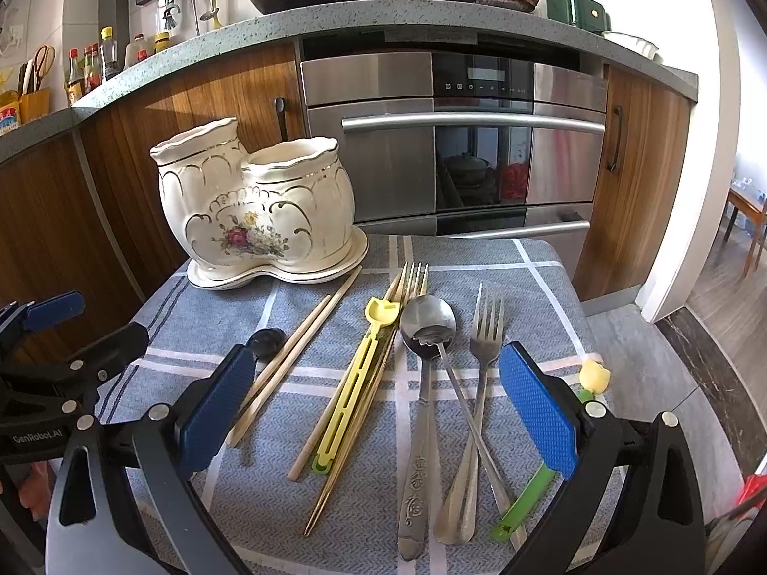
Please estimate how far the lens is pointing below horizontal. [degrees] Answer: 40
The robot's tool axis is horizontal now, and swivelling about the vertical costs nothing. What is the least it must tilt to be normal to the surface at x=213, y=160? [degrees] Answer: 17
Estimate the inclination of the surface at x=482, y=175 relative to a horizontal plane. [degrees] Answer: 90
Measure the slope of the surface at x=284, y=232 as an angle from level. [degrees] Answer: 88
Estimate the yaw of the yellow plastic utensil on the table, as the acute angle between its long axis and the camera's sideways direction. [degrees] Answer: 74
